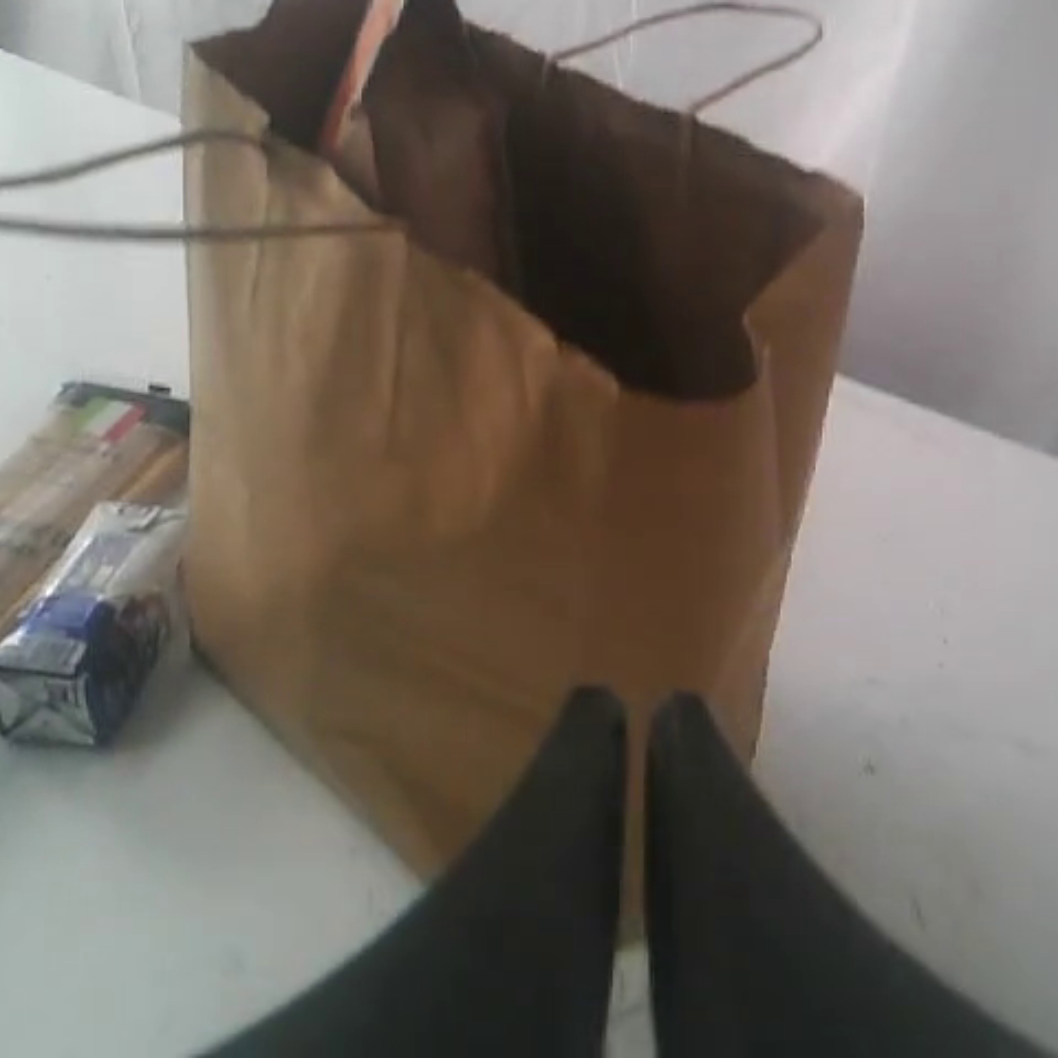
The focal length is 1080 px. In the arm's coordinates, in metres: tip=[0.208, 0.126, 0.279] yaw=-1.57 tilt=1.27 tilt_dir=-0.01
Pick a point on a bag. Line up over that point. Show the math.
Bag: at (479, 497)
Where the gripper would land: below the image
Offset right in the image ~ -0.035 m
Offset up in the image ~ 0.140 m
Image right, in the arm's axes = (cos(yaw), sin(yaw)) = (cos(-1.57), sin(-1.57)) = (0.001, -1.000)
Image up, in the arm's axes = (-sin(yaw), cos(yaw)) = (1.000, 0.001)
Move = offset right * image right + offset up * image up = -0.035 * (0.001, -1.000) + 0.140 * (1.000, 0.001) = (0.140, 0.035) m
New position = tip + move = (0.208, 0.126) + (0.140, 0.035) = (0.348, 0.161) m
Distance to move = sqrt(0.140**2 + 0.035**2) = 0.144 m
Lined up before the move (within 0.02 m)? 0.144 >= 0.02, so no
